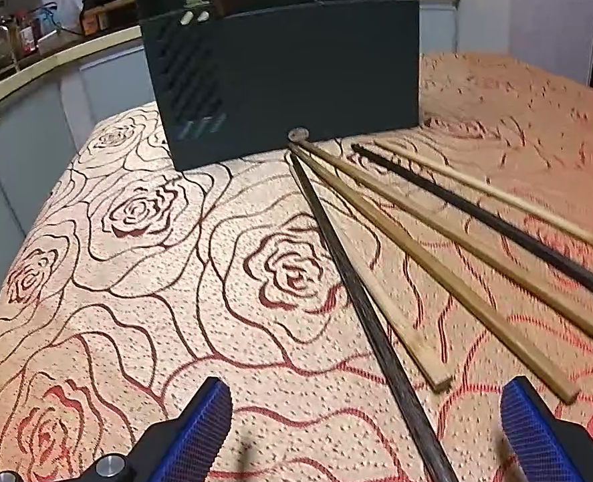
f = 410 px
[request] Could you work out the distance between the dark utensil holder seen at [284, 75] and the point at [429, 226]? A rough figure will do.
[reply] My estimate is 162 millimeters.
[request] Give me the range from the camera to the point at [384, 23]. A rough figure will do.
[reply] 277 millimeters, roughly.
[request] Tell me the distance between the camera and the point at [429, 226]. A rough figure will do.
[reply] Looks like 217 millimeters.
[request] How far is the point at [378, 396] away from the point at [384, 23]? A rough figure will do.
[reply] Approximately 264 millimeters.
